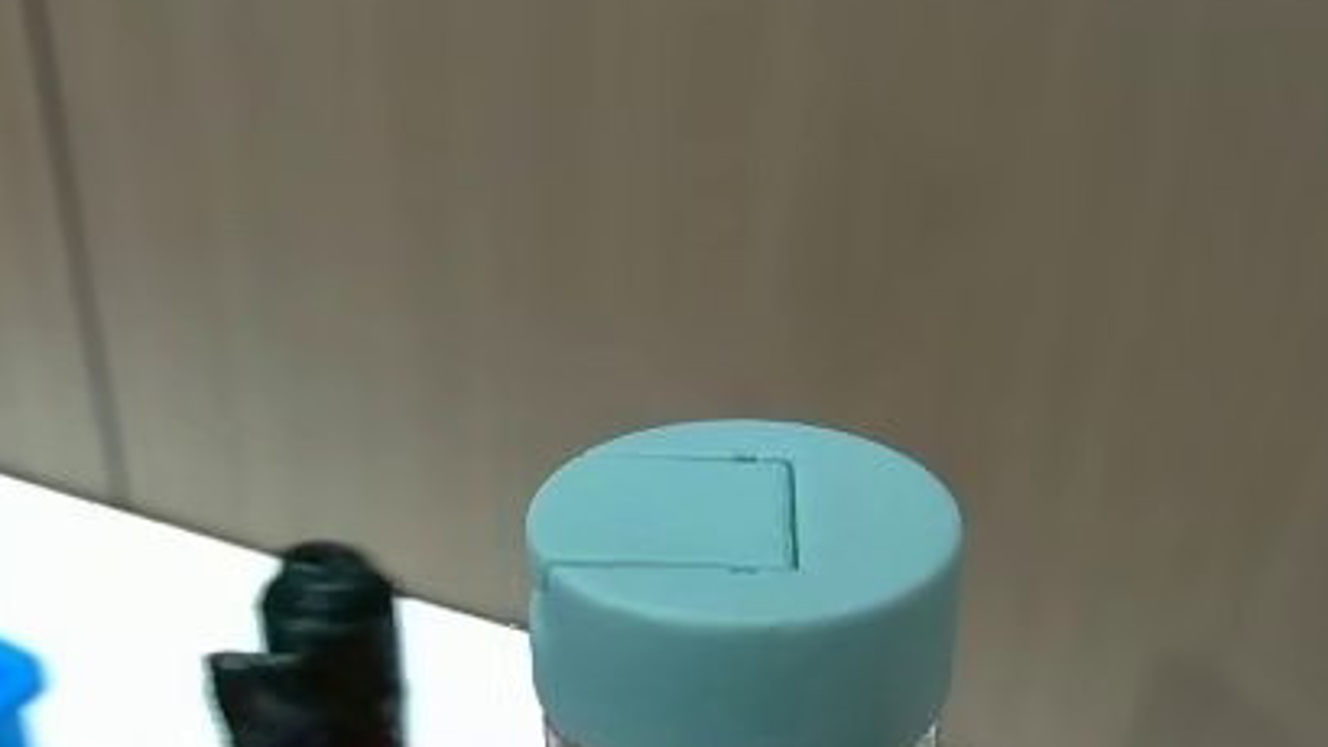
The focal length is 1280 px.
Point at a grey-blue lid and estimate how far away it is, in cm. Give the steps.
Position in the image: (741, 582)
Edge pixels: (530, 607), (956, 607)
Apparent span = 956 − 530 = 426 px
Real span ≈ 4.2 cm
Distance = focal length × real span / apparent span = 1280 × 4.2 / 426 = 12.6 cm
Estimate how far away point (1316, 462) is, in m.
0.44
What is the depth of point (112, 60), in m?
0.56
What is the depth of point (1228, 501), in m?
0.45
